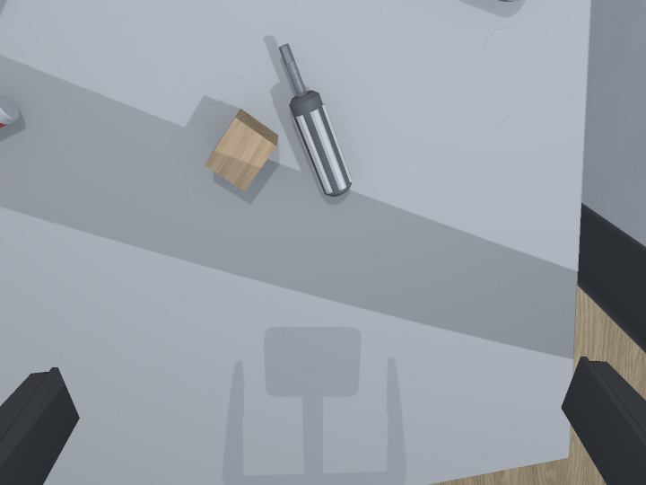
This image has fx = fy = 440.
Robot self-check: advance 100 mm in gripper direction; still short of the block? yes
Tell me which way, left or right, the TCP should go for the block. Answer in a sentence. To center on the block, the arm must translate left.
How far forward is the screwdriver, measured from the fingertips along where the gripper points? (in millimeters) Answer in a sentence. The screwdriver lies ahead of the gripper tips, along the gripper axis, by 218 mm.
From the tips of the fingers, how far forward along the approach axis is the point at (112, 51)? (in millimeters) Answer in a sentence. The remaining forward travel before the fingers are even with the point at (112, 51) is 237 mm.
